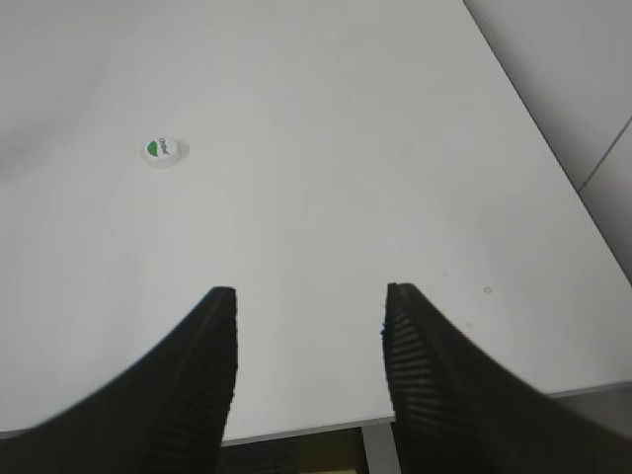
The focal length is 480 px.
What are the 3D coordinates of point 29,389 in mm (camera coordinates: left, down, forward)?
(195, 116, 330)

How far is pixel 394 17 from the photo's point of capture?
23.35 inches

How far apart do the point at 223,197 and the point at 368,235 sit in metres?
0.133

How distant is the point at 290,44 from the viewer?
55.7 centimetres

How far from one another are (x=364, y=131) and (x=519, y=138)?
0.501 ft

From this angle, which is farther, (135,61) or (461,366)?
(135,61)

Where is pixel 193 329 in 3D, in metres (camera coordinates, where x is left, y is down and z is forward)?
(0.024, 0.021, 0.093)

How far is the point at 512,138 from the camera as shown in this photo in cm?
48.0

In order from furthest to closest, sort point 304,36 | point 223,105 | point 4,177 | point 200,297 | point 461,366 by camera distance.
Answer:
point 304,36 > point 223,105 > point 4,177 > point 200,297 > point 461,366

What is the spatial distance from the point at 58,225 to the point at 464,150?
370 millimetres

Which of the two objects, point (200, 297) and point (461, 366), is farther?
point (200, 297)

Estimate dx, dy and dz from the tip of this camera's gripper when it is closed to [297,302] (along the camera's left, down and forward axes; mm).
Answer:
(15, 40, 252)

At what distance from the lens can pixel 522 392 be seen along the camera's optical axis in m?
0.075

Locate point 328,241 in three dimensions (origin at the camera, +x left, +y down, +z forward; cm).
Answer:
(-0.8, 1.9, 40.6)

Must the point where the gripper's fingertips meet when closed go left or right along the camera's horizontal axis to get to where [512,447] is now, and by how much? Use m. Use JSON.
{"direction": "right", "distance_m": 0.025}

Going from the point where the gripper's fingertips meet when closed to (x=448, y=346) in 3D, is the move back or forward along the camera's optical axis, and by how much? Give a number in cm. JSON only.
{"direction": "back", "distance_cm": 3.3}

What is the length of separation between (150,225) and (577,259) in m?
0.356

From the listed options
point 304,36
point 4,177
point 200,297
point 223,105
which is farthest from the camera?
point 304,36

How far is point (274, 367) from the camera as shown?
13.54 inches

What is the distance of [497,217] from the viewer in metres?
0.424

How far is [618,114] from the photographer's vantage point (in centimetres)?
41.9

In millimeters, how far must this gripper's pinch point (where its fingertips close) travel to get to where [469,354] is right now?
45

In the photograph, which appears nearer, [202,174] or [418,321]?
[418,321]

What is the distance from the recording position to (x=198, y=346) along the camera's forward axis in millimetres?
87

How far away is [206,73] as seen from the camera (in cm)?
52.7

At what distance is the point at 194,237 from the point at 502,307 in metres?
0.253

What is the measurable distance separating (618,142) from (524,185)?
0.271ft
